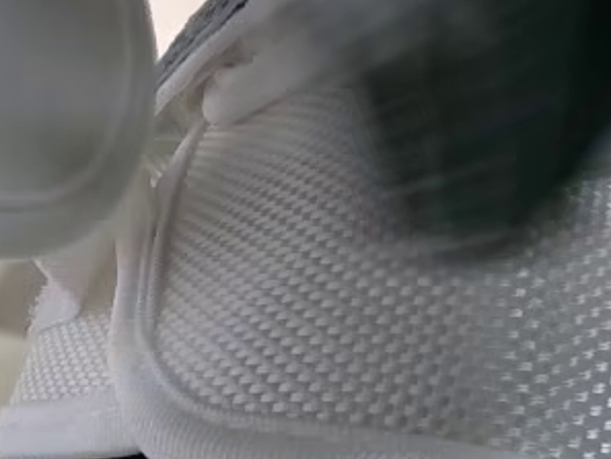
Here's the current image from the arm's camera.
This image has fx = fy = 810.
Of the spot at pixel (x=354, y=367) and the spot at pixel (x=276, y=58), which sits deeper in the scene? spot at pixel (x=276, y=58)
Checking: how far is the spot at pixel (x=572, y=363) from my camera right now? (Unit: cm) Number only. 7.1
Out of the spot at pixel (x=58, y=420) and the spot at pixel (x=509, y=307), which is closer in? spot at pixel (x=509, y=307)
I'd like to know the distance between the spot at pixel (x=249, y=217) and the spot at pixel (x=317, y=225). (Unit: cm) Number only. 0.9
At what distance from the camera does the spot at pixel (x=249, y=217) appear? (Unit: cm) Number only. 8.7
